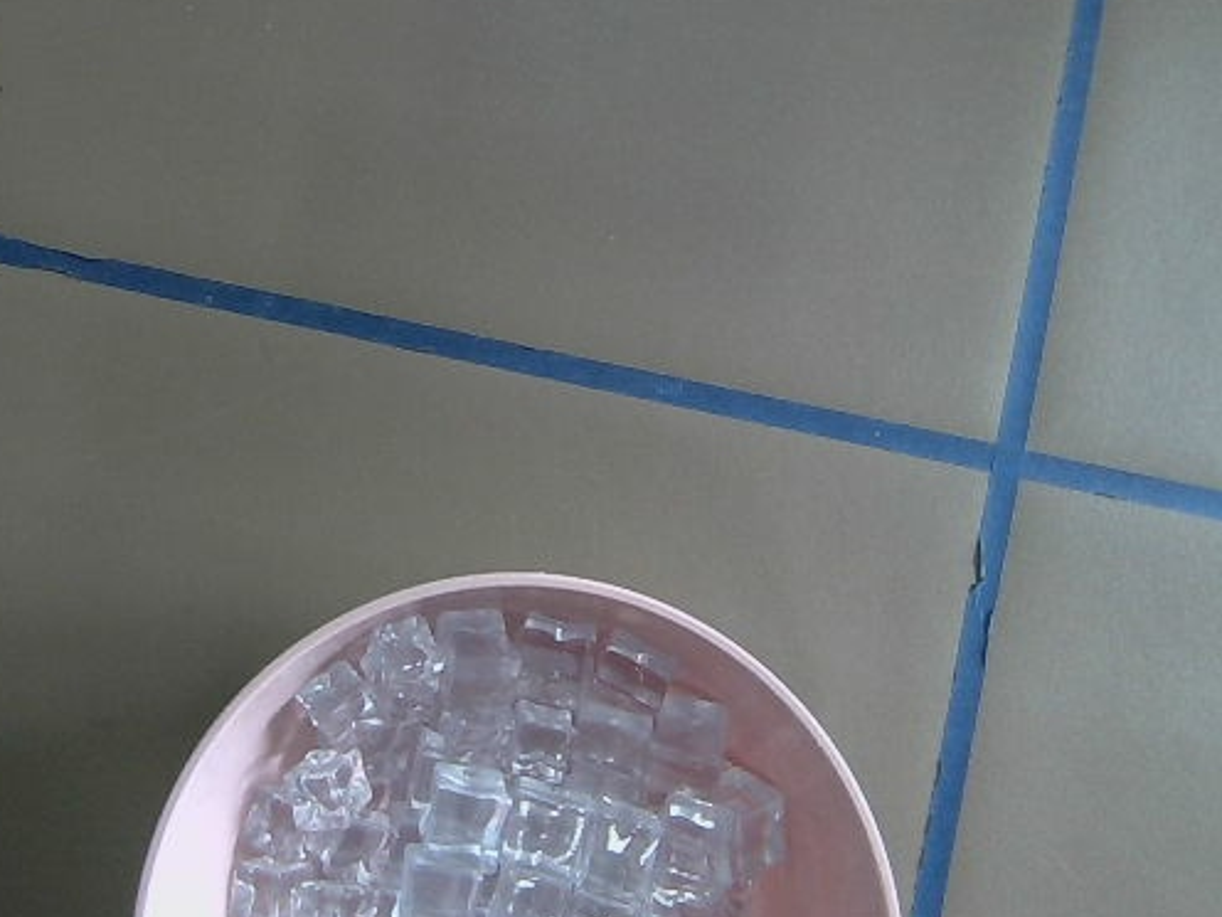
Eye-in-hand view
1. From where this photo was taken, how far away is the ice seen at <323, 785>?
13.6 in.
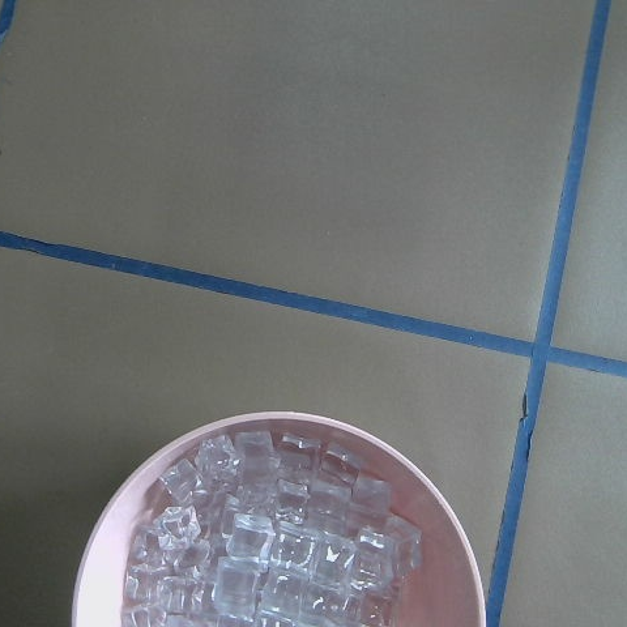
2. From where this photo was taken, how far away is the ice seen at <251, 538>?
13.3 in.
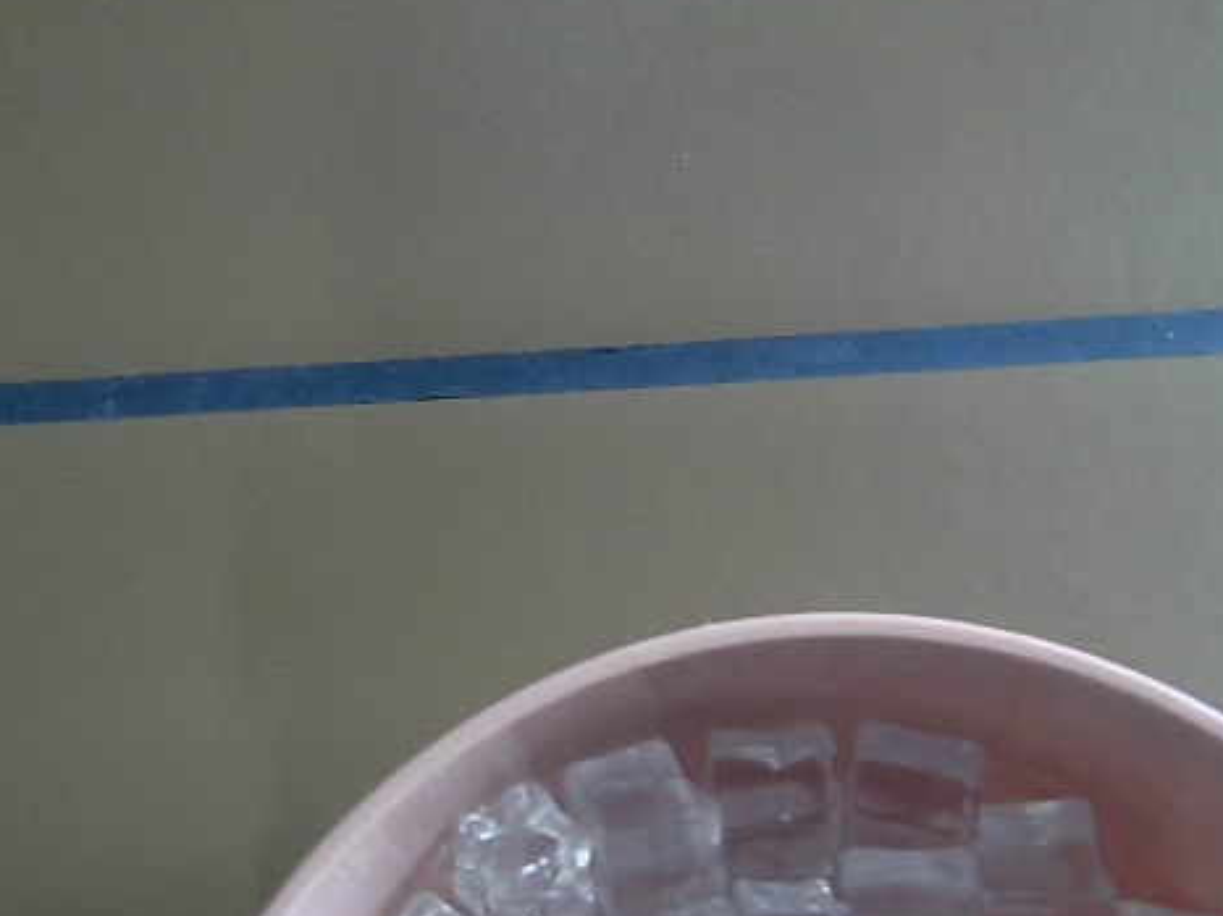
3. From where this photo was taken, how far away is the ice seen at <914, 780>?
8.6 in.
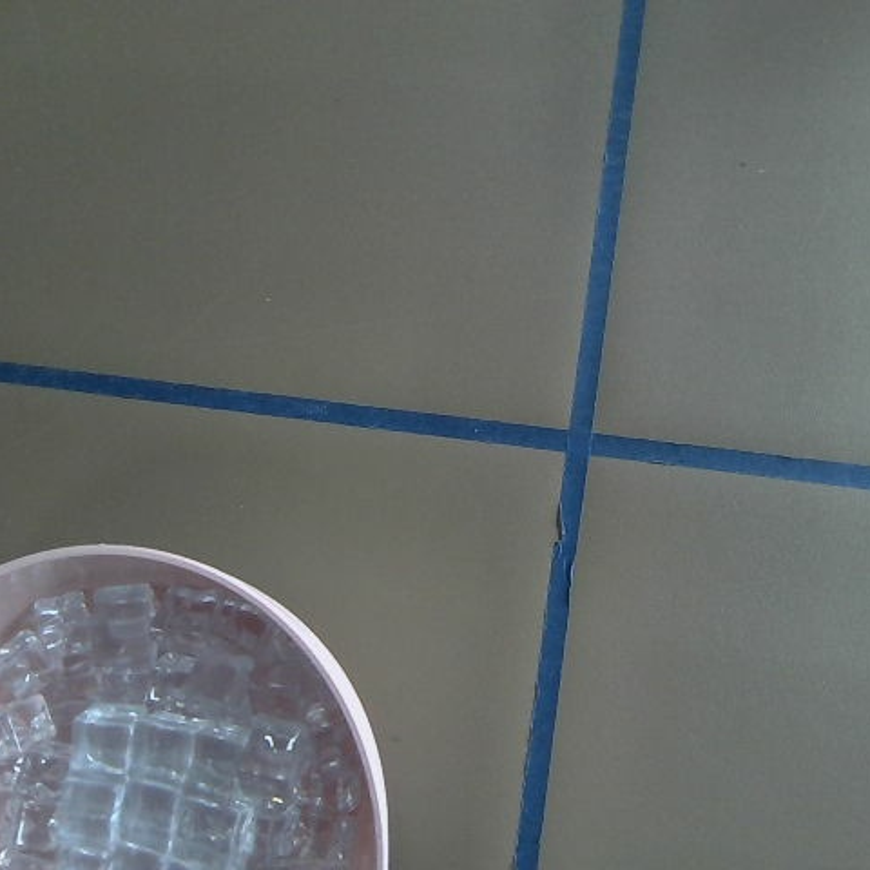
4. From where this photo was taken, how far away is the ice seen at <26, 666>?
13.2 in.
